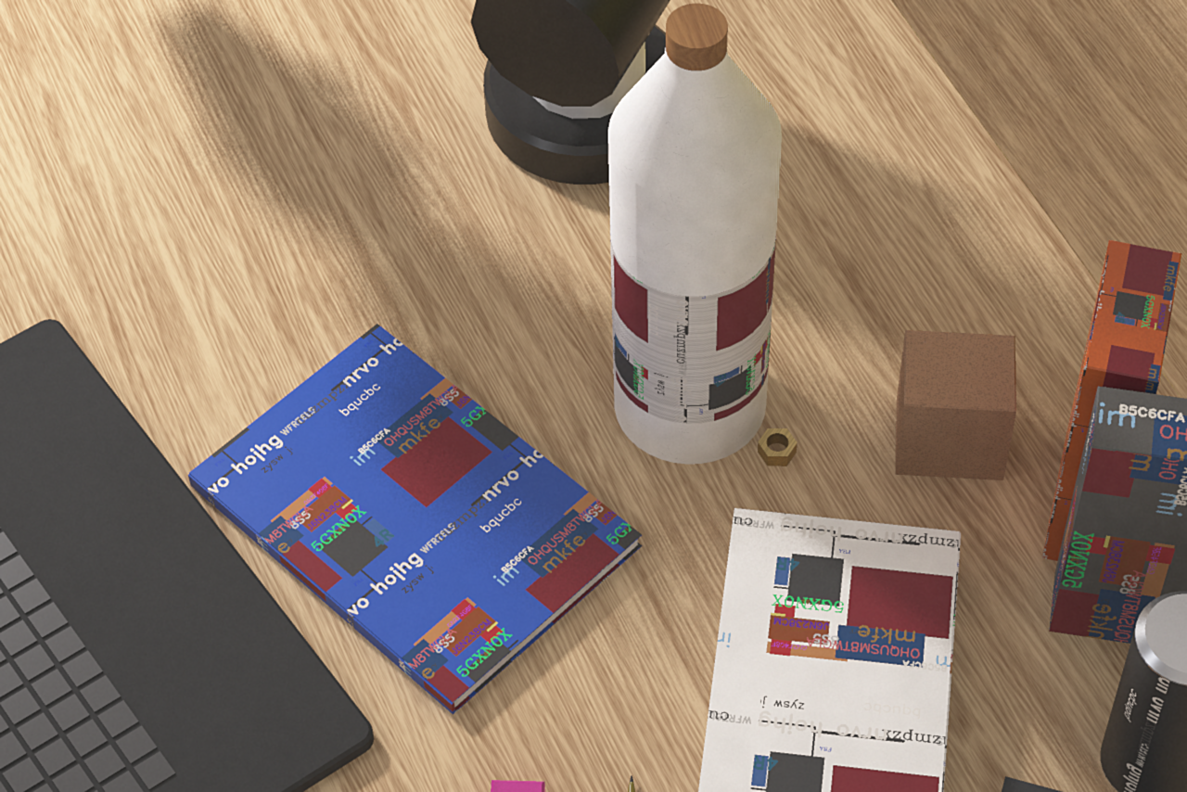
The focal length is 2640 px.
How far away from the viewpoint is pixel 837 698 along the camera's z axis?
137.7 cm

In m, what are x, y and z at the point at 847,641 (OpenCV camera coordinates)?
(0.134, 0.130, 1.398)

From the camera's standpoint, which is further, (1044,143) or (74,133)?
(1044,143)

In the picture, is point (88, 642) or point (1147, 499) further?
point (88, 642)

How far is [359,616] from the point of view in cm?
143.4

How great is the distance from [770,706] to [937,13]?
1401 millimetres

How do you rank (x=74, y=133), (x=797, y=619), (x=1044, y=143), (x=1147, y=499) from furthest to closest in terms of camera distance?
(x=1044, y=143) → (x=74, y=133) → (x=797, y=619) → (x=1147, y=499)

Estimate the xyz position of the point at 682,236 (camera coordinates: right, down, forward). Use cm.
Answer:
(4.5, -8.1, 133.8)

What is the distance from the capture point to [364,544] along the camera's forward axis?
4.793ft

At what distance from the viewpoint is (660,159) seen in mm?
1309

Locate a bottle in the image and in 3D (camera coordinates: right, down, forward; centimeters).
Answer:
(693, 247), at (5.1, -7.6, 134.4)

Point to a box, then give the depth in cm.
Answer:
[955,404], 144.0 cm

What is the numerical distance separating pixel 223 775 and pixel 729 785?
264 millimetres

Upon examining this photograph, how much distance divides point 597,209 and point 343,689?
366 mm

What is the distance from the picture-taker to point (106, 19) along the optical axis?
5.629ft

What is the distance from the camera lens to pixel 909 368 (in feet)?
4.77

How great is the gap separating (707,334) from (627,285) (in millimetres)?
50

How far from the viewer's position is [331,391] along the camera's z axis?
59.94 inches

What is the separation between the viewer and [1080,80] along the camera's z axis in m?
2.59
